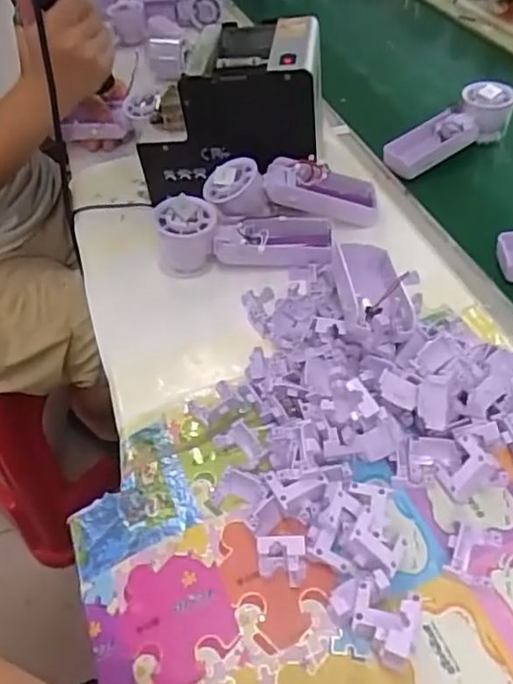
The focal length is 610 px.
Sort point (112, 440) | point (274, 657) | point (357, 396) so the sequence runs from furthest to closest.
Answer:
point (112, 440) → point (357, 396) → point (274, 657)

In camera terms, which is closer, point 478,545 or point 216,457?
point 478,545

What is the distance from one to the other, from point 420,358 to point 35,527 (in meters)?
0.930

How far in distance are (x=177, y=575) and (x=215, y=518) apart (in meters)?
0.042

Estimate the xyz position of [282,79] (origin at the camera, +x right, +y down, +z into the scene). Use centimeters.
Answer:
(2.3, -23.9, 54.4)

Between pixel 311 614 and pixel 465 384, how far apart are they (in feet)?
0.593

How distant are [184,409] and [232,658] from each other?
175 mm

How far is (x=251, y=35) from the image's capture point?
638 millimetres

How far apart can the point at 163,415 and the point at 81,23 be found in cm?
46.2

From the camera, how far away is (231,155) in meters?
0.593

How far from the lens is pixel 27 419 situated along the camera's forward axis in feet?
3.301

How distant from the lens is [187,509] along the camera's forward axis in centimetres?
41.8

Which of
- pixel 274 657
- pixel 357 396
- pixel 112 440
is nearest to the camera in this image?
pixel 274 657

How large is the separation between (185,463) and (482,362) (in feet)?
0.735

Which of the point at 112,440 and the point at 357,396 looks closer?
the point at 357,396

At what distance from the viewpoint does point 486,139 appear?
0.698 m

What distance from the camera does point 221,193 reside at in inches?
22.59

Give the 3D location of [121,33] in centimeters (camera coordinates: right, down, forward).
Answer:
(-24.0, -54.8, 105.5)

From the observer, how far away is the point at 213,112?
573mm

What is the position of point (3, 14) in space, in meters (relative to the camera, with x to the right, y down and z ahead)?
(-0.341, -0.442, 0.797)

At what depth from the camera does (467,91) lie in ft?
2.247

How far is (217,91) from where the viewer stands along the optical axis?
0.557 metres
